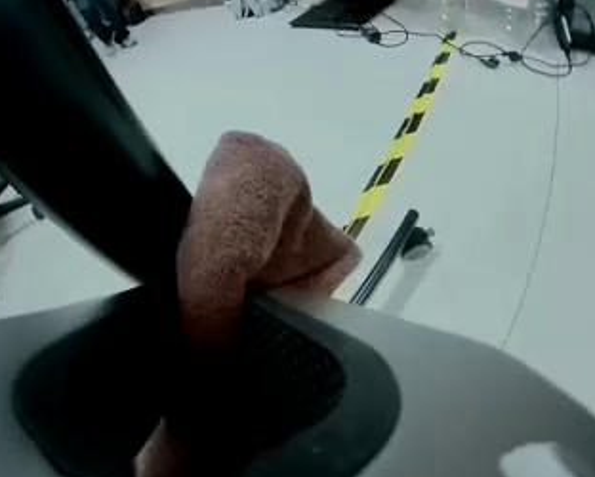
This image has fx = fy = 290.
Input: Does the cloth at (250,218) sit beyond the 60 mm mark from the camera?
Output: Yep.
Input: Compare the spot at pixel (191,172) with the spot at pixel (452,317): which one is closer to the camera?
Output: The nearer one is the spot at pixel (452,317).
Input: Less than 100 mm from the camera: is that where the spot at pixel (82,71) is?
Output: Yep.
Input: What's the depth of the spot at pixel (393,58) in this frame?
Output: Estimated at 840 mm.
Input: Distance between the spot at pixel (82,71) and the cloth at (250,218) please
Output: approx 72 mm
